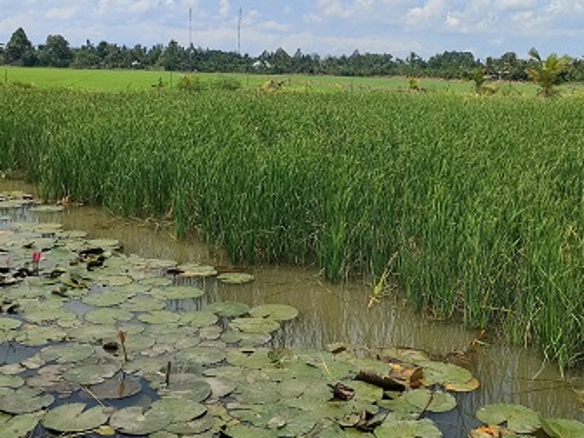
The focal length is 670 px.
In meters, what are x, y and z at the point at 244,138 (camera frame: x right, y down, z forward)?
(-0.55, -0.93, 7.63)

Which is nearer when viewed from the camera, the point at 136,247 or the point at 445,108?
the point at 136,247

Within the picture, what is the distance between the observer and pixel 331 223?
5.06m

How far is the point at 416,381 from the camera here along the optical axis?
3311 millimetres

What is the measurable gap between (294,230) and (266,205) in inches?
11.9

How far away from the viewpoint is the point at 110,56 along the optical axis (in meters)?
72.5

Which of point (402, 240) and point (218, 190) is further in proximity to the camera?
point (218, 190)

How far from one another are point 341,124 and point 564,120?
13.4 ft

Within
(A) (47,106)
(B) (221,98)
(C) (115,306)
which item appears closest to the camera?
(C) (115,306)

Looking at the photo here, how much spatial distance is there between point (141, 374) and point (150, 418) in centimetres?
52

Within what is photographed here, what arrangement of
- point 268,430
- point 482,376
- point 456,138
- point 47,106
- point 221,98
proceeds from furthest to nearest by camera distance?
1. point 221,98
2. point 47,106
3. point 456,138
4. point 482,376
5. point 268,430

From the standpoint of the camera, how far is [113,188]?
23.4ft

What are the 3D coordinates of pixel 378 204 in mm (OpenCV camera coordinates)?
(656, -115, 5163)

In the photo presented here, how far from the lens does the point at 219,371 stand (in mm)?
3417

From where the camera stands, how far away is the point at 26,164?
918 centimetres

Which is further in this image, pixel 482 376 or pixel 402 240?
pixel 402 240

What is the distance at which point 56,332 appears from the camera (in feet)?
12.6

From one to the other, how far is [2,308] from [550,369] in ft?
10.7

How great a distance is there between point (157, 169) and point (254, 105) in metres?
7.52

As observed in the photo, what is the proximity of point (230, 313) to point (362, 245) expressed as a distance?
135cm

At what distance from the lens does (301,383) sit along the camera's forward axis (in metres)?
3.27

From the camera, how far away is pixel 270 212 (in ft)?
17.8

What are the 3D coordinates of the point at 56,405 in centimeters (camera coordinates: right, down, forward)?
(-107, 84, 303)
